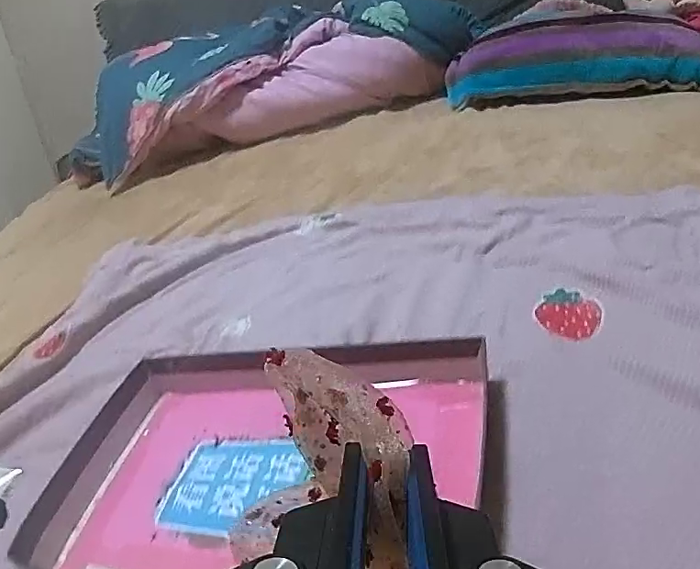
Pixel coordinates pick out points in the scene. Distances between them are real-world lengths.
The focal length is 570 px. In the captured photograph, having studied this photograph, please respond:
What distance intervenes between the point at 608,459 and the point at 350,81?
1.142m

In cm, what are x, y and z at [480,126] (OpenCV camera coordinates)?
(23.9, -29.7, 100.3)

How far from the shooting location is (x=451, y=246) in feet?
1.938

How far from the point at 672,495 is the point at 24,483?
0.502m

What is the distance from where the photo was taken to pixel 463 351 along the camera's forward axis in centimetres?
39.8

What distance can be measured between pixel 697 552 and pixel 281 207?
2.447 ft

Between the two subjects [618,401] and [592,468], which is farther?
[618,401]

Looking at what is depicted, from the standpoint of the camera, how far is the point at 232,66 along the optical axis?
1259mm

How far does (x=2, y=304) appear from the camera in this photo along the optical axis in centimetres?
89.3

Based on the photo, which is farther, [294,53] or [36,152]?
[36,152]

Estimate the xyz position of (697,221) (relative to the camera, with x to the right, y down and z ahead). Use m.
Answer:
(0.366, -0.073, 0.514)

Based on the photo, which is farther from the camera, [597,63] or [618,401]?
[597,63]

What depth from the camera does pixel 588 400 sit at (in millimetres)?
351

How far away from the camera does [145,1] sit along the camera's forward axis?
2.059 metres

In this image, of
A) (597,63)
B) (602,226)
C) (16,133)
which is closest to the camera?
(602,226)

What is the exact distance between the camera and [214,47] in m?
1.346

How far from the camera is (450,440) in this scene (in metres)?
0.360

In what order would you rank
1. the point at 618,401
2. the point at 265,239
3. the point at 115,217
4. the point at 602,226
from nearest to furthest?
1. the point at 618,401
2. the point at 602,226
3. the point at 265,239
4. the point at 115,217

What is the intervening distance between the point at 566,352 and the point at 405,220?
1.036 ft

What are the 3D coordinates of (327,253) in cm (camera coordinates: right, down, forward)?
(-2.6, -3.5, 64.6)

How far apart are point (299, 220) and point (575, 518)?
21.69 inches

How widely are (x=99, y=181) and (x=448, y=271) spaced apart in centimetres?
137.5

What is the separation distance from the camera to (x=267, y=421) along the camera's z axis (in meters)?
0.424
